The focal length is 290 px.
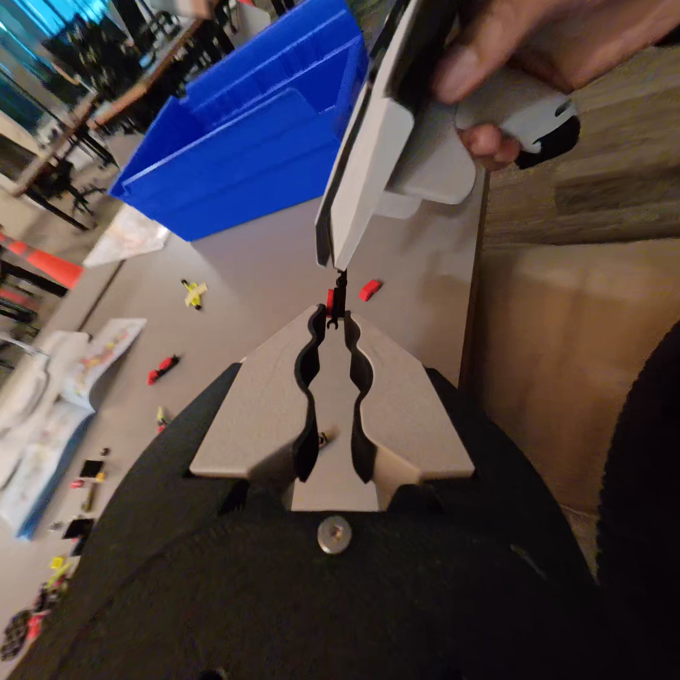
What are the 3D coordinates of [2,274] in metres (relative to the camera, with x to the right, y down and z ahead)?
(-1.561, -0.302, 1.319)

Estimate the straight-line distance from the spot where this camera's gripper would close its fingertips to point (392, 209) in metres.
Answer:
0.081

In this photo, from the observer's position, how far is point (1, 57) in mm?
4519

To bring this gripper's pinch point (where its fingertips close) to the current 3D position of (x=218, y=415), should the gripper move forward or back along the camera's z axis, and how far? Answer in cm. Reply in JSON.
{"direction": "back", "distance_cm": 7.5}

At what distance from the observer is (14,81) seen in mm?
4162

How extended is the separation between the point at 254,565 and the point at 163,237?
552mm

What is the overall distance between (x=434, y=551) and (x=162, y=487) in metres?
0.056

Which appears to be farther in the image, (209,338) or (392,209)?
(209,338)

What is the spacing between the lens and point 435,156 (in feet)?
0.417

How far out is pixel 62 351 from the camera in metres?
0.453

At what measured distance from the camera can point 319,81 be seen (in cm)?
37.7

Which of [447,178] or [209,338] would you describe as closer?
[447,178]

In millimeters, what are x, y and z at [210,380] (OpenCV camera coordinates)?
(-124, 39, 273)

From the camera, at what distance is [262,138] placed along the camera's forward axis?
0.263 metres

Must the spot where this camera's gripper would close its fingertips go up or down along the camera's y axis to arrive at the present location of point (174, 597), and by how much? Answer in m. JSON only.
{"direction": "down", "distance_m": 0.053}

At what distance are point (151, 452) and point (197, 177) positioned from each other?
333mm

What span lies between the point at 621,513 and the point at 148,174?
45.9 cm

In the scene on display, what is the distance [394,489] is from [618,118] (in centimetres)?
154.6

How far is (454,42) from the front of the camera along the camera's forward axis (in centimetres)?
11.2

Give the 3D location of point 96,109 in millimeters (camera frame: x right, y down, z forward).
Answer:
(-2773, -2616, 3244)

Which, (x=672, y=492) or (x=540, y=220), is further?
(x=540, y=220)

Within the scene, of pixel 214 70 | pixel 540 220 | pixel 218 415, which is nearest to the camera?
pixel 218 415

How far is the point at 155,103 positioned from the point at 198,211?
2.332 meters

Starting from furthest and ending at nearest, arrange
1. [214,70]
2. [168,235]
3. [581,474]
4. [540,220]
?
[540,220], [168,235], [214,70], [581,474]

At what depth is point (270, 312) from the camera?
27.6cm

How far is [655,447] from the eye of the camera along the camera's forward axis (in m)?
0.126

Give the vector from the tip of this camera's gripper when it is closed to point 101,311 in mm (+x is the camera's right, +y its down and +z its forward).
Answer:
(-386, -32, 310)
